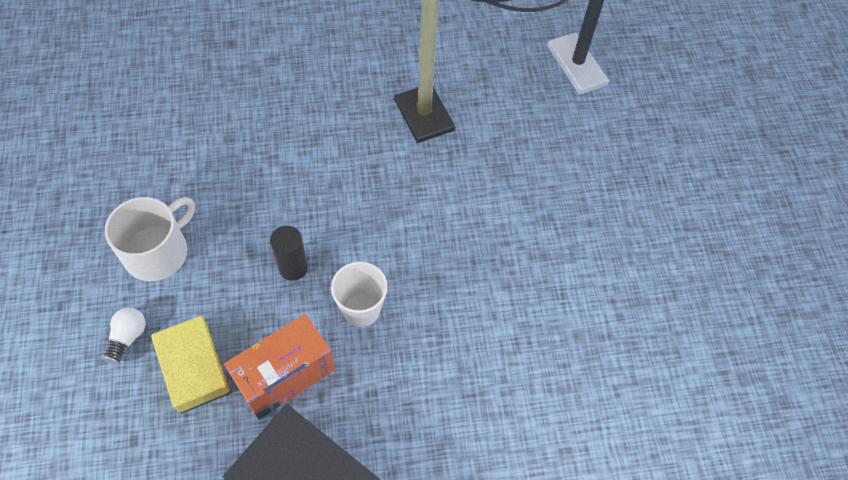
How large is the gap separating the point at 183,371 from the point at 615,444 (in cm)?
56.1

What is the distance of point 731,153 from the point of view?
1.216 meters

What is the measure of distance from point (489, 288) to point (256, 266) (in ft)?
1.091

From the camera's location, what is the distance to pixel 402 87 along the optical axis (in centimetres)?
125.8

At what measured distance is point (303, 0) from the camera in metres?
1.343

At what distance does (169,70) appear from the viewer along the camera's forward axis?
4.133 ft

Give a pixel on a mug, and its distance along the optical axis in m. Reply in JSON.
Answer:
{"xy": [147, 232], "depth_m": 1.112}

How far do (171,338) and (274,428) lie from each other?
19.7 centimetres

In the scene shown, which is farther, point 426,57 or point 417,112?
point 417,112

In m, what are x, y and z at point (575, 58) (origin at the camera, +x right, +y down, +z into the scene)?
(0.249, -0.298, 1.265)

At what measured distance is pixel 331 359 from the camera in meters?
0.985

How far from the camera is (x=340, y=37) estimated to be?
51.39 inches

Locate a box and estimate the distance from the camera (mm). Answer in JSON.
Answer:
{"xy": [281, 366], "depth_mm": 947}

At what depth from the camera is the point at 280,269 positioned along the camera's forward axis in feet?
3.498

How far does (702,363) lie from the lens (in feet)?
3.436

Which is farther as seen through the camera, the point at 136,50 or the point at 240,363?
the point at 136,50

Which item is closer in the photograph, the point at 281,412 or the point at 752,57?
the point at 281,412

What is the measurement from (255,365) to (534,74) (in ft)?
2.196

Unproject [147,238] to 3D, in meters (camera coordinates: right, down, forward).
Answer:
(-0.397, -0.002, 1.107)
